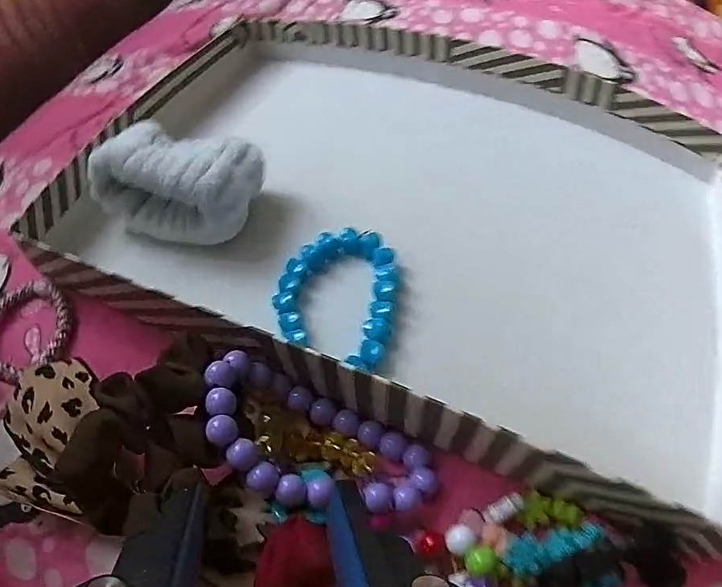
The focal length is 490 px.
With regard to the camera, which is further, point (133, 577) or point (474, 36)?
point (474, 36)

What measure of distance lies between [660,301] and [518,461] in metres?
0.120

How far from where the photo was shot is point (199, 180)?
19.0 centimetres

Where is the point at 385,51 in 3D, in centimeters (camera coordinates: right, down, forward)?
(2.2, -15.7, 29.3)

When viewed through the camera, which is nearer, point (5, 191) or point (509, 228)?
point (509, 228)

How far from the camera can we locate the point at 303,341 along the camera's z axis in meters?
0.180

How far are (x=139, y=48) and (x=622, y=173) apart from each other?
14.84 inches

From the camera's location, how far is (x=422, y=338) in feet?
0.608

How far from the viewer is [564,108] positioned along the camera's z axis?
0.269 m

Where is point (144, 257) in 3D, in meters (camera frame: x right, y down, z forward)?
(-0.101, -0.019, 0.217)

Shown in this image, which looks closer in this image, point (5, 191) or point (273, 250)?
point (273, 250)

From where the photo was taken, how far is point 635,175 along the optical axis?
0.810ft

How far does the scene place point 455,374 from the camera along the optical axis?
0.578ft

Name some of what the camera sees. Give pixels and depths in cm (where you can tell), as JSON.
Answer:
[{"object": "blue bead bracelet", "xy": [335, 295]}, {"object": "striped box", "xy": [124, 281], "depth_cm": 16.4}, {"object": "silver braided hair ring", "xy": [24, 327]}, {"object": "pale blue scrunchie", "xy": [180, 186], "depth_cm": 19.0}]

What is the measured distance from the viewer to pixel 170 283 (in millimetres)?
207

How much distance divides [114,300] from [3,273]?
0.345 feet

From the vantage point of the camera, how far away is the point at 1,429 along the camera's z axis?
0.164 meters

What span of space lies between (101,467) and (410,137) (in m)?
0.221
